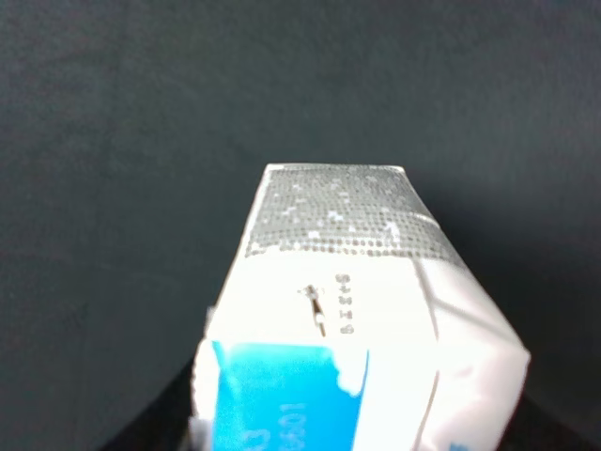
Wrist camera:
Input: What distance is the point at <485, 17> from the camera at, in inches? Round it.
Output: approximately 12 in
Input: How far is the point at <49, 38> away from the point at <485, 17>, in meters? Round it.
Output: approximately 0.23 m
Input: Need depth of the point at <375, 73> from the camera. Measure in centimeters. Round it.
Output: approximately 31 cm
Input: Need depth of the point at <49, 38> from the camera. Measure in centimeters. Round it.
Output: approximately 31 cm
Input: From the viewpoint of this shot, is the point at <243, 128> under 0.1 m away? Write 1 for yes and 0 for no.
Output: 0
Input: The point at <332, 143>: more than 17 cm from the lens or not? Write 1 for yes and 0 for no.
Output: 1
